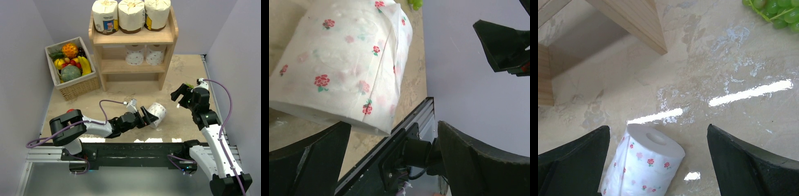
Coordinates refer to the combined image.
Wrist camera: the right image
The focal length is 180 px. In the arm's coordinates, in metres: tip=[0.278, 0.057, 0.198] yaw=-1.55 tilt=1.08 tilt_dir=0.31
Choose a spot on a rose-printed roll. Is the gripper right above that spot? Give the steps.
Rose-printed roll: at (644, 170)
Spot straight below the gripper: (708, 129)
Offset right in the image ≈ -0.067 m
Offset up in the image ≈ -0.057 m
Image right, in the arm's axes = (cos(yaw), sin(yaw)) = (cos(-1.55), sin(-1.55)) = (0.021, -1.000)
Image up, in the arm's axes = (-sin(yaw), cos(yaw)) = (1.000, 0.021)
Move = offset right × image right + offset up × image up = -0.067 × (0.021, -1.000) + (-0.057) × (1.000, 0.021) = (-0.058, 0.066) m
Target = tip + move = (0.278, 0.057) + (-0.058, 0.066) = (0.220, 0.123) m
Length of the move = √((-0.058)² + 0.066²) = 0.088 m
Lined up (within 0.02 m)? 0.088 ≥ 0.02, so no
